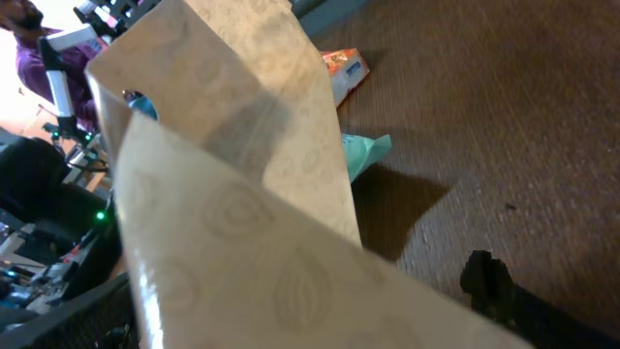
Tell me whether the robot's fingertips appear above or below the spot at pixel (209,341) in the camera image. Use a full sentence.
The robot's fingertips appear above the spot at pixel (209,341) in the camera image.
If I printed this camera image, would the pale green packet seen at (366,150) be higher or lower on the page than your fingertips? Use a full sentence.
In the camera image, the pale green packet seen at (366,150) appears higher than the fingertips.
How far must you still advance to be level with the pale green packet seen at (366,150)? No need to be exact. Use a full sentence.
Only counting the approach direction, the pale green packet seen at (366,150) is forward of the fingertip plane by 8 cm.
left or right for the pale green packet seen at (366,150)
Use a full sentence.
Compared with the jaws, the pale green packet seen at (366,150) is off to the right.
